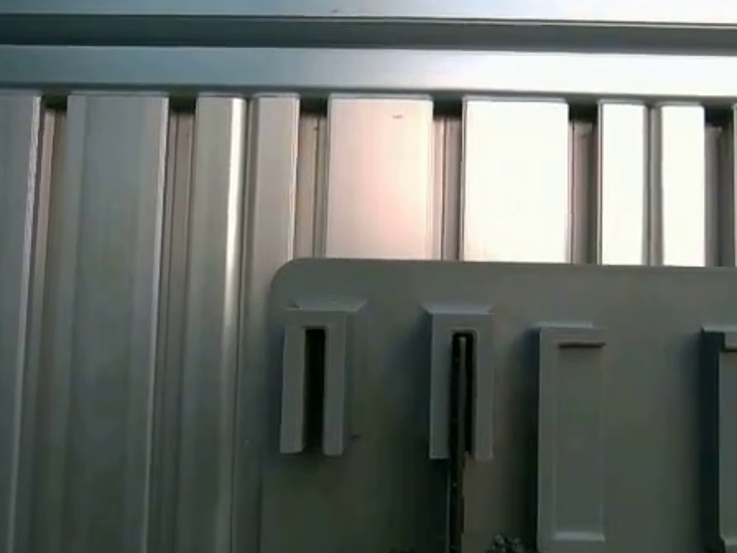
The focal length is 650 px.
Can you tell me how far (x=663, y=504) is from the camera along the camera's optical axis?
0.579 feet

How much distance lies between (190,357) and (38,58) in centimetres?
10.0

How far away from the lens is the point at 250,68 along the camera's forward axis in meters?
0.192

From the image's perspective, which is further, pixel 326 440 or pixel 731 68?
pixel 731 68

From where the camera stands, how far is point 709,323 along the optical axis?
0.584 feet

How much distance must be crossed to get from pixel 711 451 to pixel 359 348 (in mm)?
98

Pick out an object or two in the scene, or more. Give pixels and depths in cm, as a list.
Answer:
- tray (647,300): 17.9 cm

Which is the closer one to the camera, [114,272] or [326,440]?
[326,440]

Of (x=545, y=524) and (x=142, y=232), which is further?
(x=142, y=232)

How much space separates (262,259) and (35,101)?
8.3 cm

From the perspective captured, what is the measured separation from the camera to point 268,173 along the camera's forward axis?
19.1 cm

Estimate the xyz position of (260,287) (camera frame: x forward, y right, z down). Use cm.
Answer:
(18.9, -3.1, 0.3)

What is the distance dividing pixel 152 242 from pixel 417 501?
10.6cm

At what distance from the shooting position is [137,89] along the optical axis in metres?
0.194

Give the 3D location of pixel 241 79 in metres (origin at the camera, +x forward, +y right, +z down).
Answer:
(0.191, -0.037, -0.058)

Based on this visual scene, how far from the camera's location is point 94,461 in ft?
0.620

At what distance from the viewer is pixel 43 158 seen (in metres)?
0.195

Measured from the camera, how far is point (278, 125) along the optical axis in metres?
0.192
